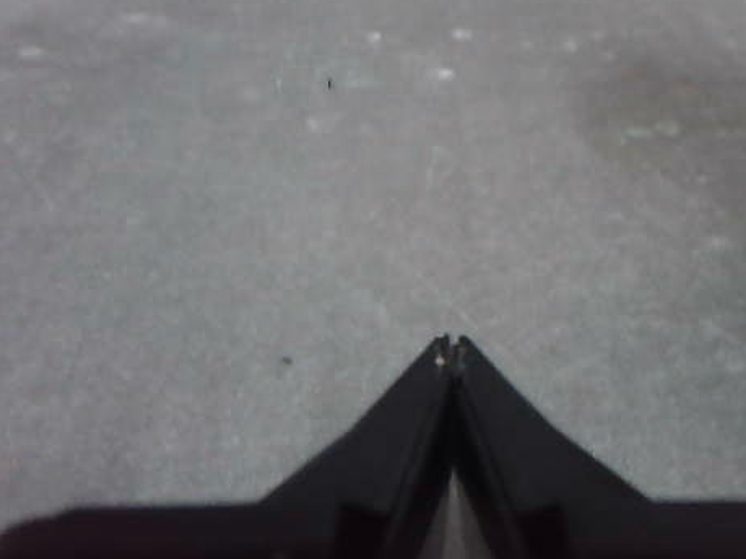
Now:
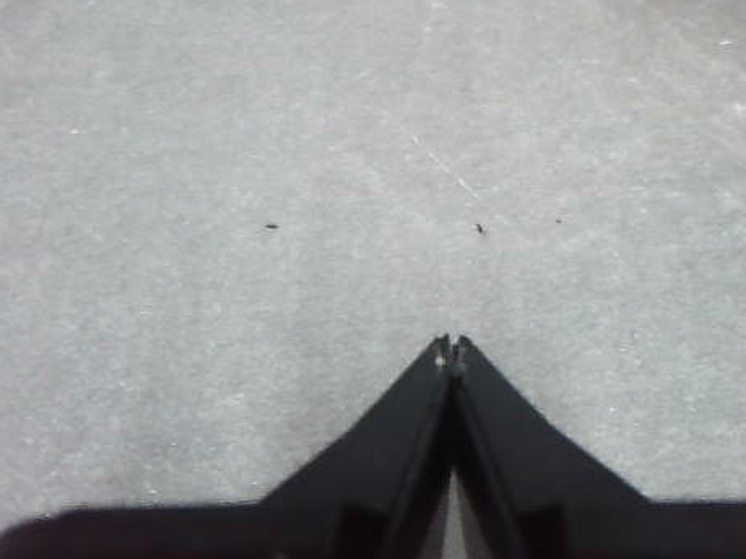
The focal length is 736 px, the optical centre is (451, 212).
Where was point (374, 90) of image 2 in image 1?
[381, 230]
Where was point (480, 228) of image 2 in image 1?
hidden
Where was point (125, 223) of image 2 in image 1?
[152, 361]
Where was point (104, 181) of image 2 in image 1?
[134, 321]
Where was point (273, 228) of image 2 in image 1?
[288, 362]
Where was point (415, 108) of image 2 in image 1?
[419, 246]
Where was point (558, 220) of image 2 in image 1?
[552, 350]
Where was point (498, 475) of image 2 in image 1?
on the gripper
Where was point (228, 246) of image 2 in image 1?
[246, 380]
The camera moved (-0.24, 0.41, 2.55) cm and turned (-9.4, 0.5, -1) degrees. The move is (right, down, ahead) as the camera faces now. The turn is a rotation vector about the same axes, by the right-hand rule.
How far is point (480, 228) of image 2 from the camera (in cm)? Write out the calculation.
In image 1: hidden, so can't triangulate
Depth by eye ≈ 25.7 cm
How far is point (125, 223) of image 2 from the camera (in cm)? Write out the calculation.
In image 1: (152, 361)
Lens distortion: small
With the camera's turn undone = (152, 361) rotated by (9.4, -0.5, 1) degrees = (149, 233)
Parallax in x = 149 - 125 = 24 px
Pixels from centre = 149 - 451 = -302 px
Depth = (focal length * move right - pixels from centre * move ahead) / parallax = (736 * (-0.24) - (-302) * 2.55) / 24 = (-176.64 - (-770.1)) / 24 = 593.46 / 24 = 24.7 cm
